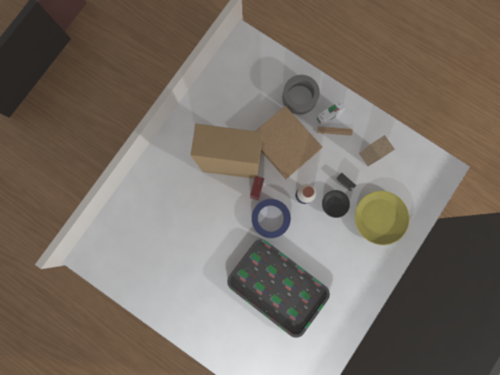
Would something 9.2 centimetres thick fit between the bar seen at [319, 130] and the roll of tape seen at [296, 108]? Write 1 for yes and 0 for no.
0
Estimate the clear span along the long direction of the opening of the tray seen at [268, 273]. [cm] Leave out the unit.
24.6
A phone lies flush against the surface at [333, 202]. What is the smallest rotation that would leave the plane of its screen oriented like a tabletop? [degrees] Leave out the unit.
0
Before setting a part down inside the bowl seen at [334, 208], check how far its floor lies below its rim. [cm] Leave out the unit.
2.2
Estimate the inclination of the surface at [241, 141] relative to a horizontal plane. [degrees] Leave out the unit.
0
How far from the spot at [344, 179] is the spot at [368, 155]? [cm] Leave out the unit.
9.7
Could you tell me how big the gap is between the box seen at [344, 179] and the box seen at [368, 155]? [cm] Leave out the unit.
7.2
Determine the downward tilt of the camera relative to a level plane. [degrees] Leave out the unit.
83
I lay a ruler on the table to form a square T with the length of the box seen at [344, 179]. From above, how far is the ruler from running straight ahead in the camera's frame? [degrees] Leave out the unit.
42
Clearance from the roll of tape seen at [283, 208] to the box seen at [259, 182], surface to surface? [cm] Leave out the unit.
0.7
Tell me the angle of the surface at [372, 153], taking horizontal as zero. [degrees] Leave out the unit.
89
